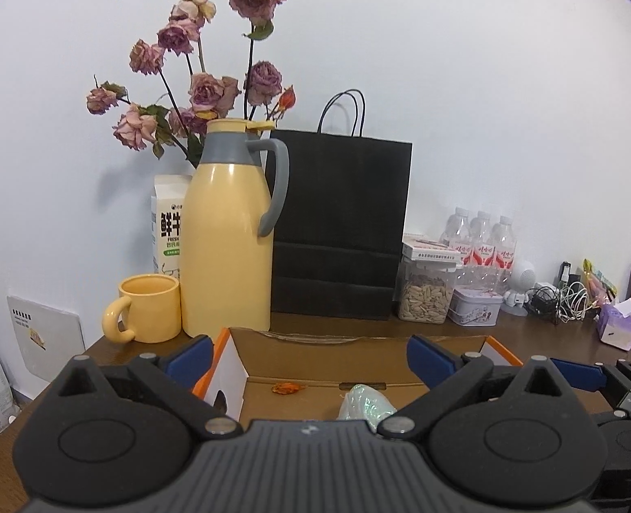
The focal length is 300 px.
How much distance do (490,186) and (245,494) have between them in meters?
0.746

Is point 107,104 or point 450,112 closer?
point 107,104

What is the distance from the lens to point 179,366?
0.106 meters

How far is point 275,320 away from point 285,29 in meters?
0.615

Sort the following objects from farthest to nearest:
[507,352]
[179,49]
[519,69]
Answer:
[519,69] → [179,49] → [507,352]

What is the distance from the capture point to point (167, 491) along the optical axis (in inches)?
1.41

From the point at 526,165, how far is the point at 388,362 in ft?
2.061

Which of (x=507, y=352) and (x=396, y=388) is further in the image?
(x=396, y=388)

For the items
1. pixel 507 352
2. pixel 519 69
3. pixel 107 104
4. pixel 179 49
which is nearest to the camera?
pixel 507 352

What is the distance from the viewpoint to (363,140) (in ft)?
1.627

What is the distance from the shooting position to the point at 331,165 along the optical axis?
510 mm

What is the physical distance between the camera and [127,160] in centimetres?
59.4

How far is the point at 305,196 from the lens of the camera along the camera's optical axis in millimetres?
520

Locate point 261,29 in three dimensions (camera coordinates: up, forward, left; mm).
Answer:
(307, 323, 72)

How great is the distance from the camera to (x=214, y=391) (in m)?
0.232

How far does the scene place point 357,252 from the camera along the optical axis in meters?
0.532

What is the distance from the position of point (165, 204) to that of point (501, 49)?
2.798 feet

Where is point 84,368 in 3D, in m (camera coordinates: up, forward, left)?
(-0.036, 0.072, 0.074)

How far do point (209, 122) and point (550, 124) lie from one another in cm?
82.3

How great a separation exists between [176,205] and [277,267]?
0.675 feet

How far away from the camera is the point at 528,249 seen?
2.138 ft

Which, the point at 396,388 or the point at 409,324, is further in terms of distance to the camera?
the point at 409,324

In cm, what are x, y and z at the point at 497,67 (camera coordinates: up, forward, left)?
(47.4, 54.9, -45.7)
